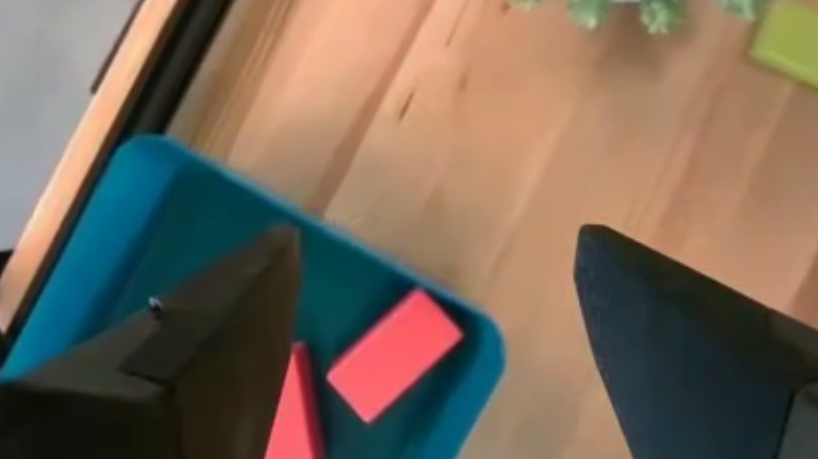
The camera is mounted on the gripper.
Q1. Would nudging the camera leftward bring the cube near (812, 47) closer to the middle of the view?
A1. no

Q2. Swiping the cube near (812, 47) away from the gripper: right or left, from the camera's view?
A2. right

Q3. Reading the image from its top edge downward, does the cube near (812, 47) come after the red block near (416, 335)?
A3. no

